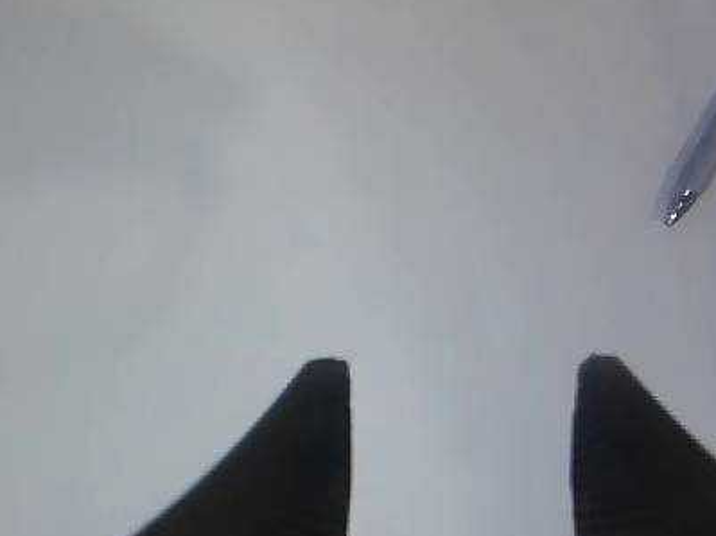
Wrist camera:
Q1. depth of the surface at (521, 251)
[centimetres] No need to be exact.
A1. 35 centimetres

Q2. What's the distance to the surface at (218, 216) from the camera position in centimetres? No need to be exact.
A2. 37 centimetres

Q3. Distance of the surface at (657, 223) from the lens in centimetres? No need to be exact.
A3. 33 centimetres

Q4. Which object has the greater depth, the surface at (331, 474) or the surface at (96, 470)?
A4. the surface at (96, 470)

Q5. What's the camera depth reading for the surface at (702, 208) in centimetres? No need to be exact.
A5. 33 centimetres

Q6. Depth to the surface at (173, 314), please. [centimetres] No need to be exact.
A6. 38 centimetres

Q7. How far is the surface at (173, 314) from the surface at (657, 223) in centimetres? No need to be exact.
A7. 20 centimetres

